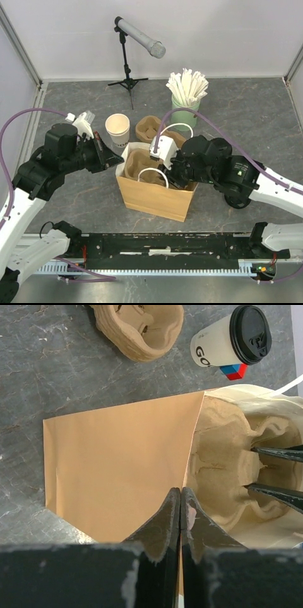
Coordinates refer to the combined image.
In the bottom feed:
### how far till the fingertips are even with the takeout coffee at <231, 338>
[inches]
12.3 in

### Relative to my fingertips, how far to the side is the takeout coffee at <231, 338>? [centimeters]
7.4 cm right

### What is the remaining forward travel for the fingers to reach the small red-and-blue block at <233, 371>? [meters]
0.391 m

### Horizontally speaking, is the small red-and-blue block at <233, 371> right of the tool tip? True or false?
true

